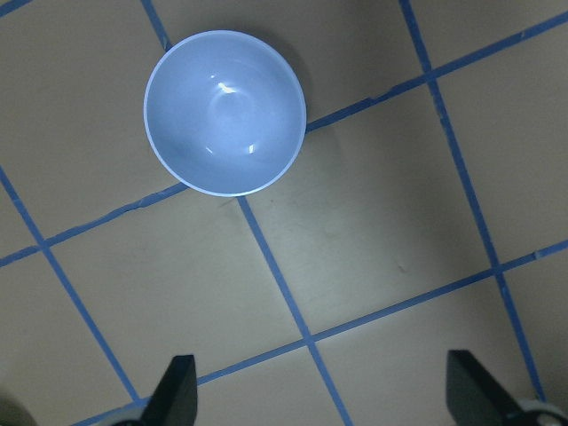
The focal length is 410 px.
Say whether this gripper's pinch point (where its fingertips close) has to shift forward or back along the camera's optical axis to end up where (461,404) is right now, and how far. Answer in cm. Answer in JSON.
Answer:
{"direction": "back", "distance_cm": 2.6}

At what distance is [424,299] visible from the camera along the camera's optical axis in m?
0.495

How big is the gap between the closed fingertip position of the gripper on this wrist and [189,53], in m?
0.317

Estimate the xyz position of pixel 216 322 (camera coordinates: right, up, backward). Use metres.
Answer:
(-0.086, -0.133, -0.508)

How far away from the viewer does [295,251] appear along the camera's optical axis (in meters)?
0.484

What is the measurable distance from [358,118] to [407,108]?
5.4 cm

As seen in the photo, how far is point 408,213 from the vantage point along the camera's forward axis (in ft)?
1.544

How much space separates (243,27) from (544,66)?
0.317m

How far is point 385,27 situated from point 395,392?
0.434 metres

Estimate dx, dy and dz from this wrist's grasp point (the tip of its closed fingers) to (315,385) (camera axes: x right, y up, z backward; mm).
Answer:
(25, -161, -366)

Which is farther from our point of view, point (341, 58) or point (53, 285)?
point (53, 285)

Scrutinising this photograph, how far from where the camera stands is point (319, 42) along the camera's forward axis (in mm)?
429

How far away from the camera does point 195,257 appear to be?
0.488m

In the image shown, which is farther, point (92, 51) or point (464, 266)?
point (464, 266)

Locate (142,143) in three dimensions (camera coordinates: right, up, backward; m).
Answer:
(-0.160, 0.079, -0.457)

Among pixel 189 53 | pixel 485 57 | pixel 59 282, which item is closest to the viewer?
pixel 189 53

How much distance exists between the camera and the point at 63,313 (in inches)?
20.02

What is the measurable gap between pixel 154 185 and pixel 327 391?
335 mm

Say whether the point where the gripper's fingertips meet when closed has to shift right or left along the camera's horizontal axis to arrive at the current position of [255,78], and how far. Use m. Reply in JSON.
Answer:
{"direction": "left", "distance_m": 0.044}

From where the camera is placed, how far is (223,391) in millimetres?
531

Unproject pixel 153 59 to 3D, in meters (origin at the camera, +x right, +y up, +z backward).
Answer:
(-0.141, 0.165, -0.436)

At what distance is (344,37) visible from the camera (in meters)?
0.428

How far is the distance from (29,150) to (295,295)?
0.346 m

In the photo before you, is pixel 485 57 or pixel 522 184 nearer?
pixel 485 57

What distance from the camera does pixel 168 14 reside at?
0.425 metres

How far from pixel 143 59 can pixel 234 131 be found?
12.3 cm

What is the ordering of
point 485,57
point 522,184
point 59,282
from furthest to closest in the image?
point 59,282, point 522,184, point 485,57
